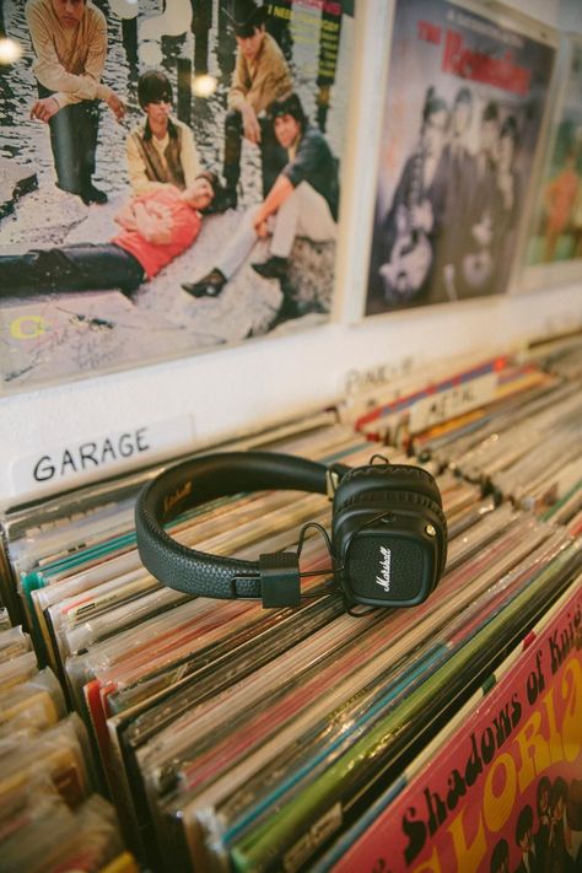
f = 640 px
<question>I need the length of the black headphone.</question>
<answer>Around 0.162 meters</answer>
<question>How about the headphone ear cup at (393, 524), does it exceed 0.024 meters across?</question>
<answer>Yes</answer>
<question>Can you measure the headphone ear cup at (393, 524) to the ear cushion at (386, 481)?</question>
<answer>Around 0.030 meters</answer>
